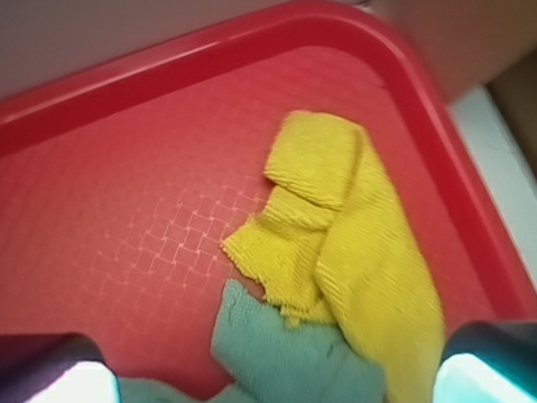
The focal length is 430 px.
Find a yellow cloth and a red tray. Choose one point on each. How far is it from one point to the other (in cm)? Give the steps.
Yellow cloth: pixel (330, 248), depth ≈ 17.2 cm
Red tray: pixel (74, 205), depth ≈ 19.1 cm
Difference across the image ≈ 11.3 cm
Depth difference = 19.1 − 17.2 = 1.9 cm
Straight-line distance = √(difference across the image² + depth difference²) = √(11.3² + 1.9²) = 11.5 cm
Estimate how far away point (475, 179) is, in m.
0.21
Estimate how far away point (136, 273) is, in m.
0.19
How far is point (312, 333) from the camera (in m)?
0.18
